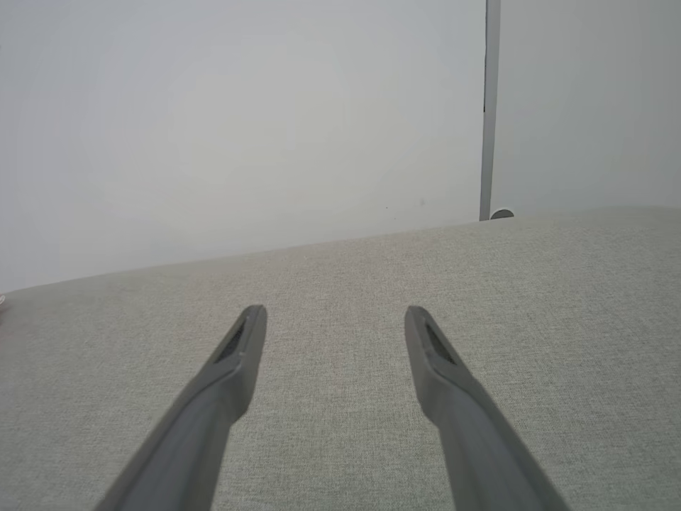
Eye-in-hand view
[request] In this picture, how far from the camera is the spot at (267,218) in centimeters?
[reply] 67.2
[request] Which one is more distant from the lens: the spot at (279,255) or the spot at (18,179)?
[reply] spot at (18,179)
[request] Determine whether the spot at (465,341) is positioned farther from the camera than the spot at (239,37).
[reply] no
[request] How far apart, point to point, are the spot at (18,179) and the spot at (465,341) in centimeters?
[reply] 86.9
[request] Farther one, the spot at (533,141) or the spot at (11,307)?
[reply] spot at (533,141)
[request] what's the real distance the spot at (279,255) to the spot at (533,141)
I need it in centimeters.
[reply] 46.3
